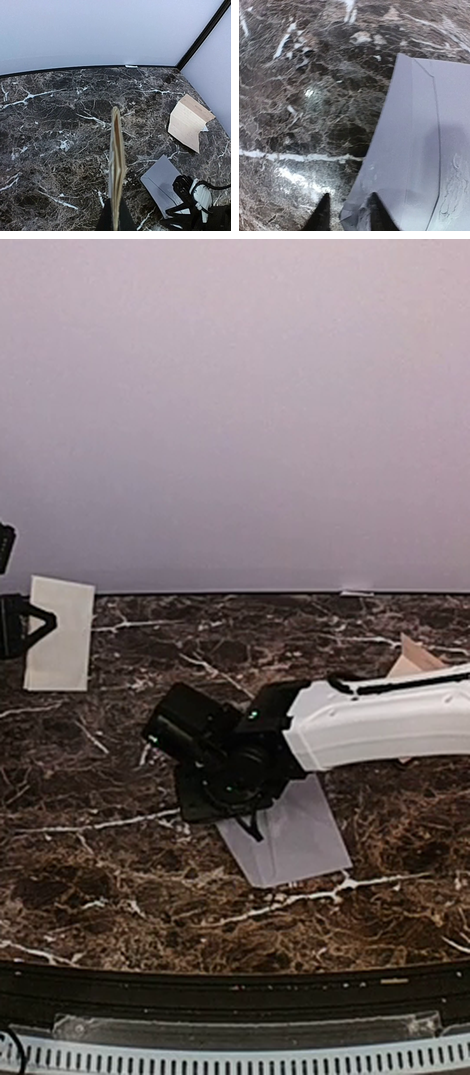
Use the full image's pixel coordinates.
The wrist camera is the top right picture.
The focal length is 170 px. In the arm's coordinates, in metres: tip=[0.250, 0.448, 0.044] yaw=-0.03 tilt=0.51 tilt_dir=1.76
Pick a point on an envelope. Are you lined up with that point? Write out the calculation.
Envelope: at (450, 144)
Going straight down, the gripper lands at: (354, 184)
Error right in the image ≈ 0.075 m
Error up in the image ≈ 0.029 m
Image right, in the arm's axes = (cos(yaw), sin(yaw)) = (cos(-0.03), sin(-0.03)) = (1.000, -0.030)
Image up, in the arm's axes = (-sin(yaw), cos(yaw)) = (0.030, 1.000)
Move = error right × image right + error up × image up = 0.075 × (1.000, -0.030) + 0.029 × (0.030, 1.000) = (0.076, 0.027) m
New position = tip + move = (0.250, 0.448) + (0.076, 0.027) = (0.326, 0.475) m
Length of the move = √(0.076² + 0.027²) = 0.081 m
Lined up (within 0.02 m)? 0.081 ≥ 0.02, so no
